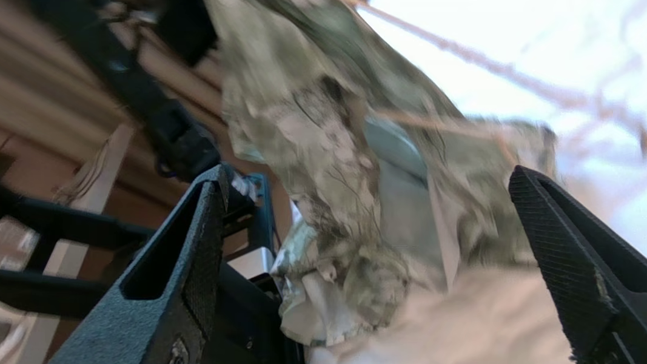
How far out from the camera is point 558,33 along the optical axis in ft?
1.564

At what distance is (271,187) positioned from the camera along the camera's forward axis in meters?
0.803

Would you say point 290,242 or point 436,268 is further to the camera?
point 290,242

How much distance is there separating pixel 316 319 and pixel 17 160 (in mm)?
1558

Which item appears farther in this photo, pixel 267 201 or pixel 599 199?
pixel 267 201

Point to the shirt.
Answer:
(329,130)

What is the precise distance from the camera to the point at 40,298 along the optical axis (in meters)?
0.316

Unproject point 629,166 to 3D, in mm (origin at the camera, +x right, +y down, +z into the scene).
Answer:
(271, -14, 329)

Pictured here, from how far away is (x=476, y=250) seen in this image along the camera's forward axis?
1.276 ft

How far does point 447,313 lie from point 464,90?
1.017 feet

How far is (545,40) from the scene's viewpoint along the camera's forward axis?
48.5cm

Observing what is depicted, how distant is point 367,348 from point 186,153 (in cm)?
42.7

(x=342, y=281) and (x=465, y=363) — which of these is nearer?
(x=465, y=363)

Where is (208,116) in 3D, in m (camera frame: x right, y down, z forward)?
(-0.474, -0.272, 1.642)

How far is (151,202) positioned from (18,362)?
108.5 centimetres

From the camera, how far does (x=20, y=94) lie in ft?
4.993

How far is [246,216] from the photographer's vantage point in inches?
29.37

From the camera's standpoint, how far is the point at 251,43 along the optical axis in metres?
0.257
